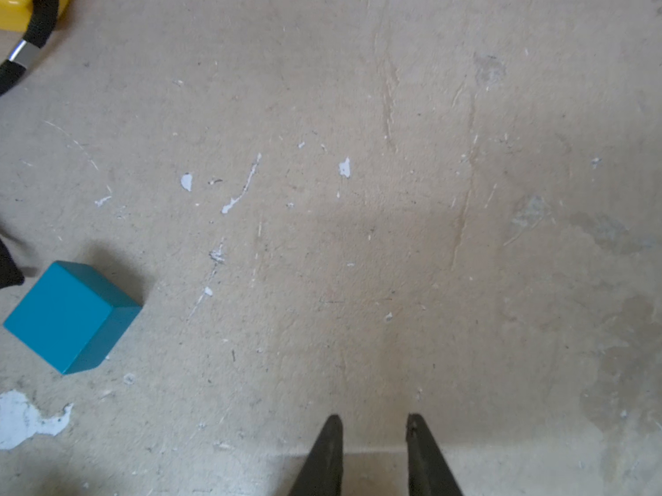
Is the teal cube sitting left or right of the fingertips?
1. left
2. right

1

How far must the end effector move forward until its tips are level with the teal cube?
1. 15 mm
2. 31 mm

2

